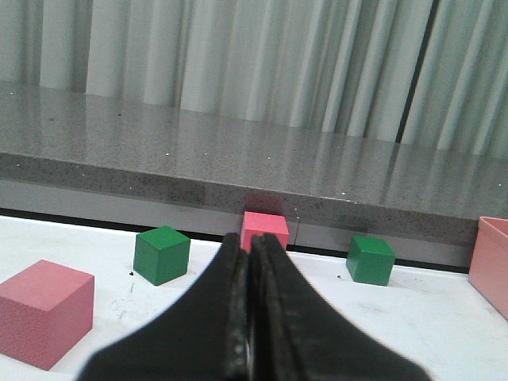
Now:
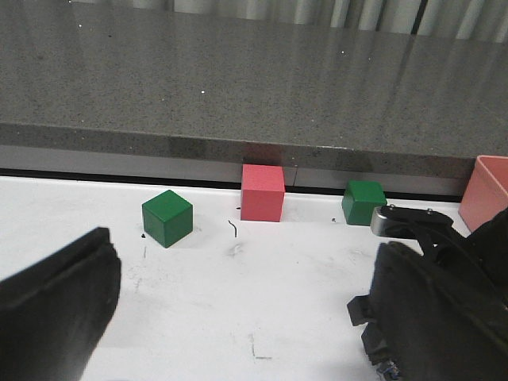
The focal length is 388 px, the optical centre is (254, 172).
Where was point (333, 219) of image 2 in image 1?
[339, 276]
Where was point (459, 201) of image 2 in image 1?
[466, 271]
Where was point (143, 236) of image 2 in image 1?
[131, 273]
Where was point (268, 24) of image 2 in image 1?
[265, 124]
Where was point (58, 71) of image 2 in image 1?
[66, 128]
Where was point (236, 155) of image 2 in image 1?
[238, 203]
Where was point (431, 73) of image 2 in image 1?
[420, 165]
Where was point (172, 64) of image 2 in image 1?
[177, 135]
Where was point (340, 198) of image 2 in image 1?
[343, 260]
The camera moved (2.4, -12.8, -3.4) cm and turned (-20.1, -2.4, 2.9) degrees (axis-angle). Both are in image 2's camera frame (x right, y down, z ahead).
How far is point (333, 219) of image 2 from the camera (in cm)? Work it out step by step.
In image 1: (339, 276)
Lens distortion: small
With the camera's turn undone = (339, 276) rotated by (20.1, 2.4, -2.9) degrees = (355, 133)
Parallax in y = 133 - 219 = -86 px
Pixels from centre = 133 - 172 = -39 px
Depth = (focal length * move down - pixels from centre * move ahead) / parallax = (388 * (-12.8) - (-39) * (-3.4)) / (-86) = (-4966.4 - 132.6) / (-86) = -5099 / (-86) = 59.3 cm
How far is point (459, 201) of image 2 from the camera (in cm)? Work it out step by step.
In image 1: (466, 271)
Lens distortion: small
With the camera's turn undone = (466, 271) rotated by (20.1, 2.4, -2.9) degrees = (484, 122)
Parallax in y = 122 - 201 = -79 px
Pixels from centre = 122 - 172 = -50 px
Depth = (focal length * move down - pixels from centre * move ahead) / parallax = (388 * (-12.8) - (-50) * (-3.4)) / (-79) = (-4966.4 - 170) / (-79) = -5136.4 / (-79) = 65.0 cm
